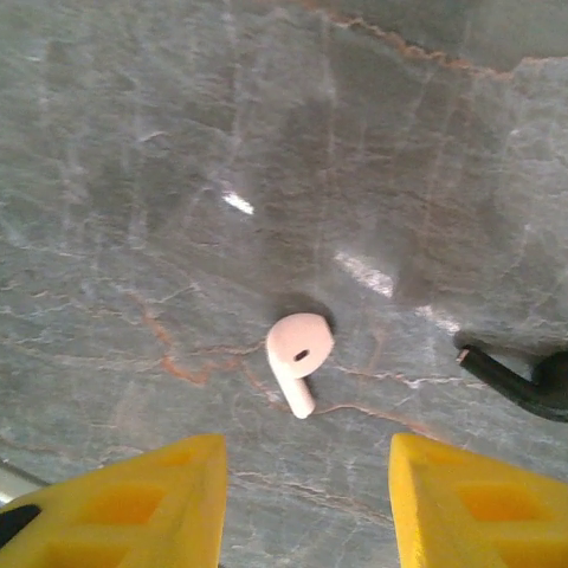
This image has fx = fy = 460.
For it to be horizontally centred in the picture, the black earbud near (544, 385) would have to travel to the left.
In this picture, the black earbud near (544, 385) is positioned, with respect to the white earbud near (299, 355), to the right.
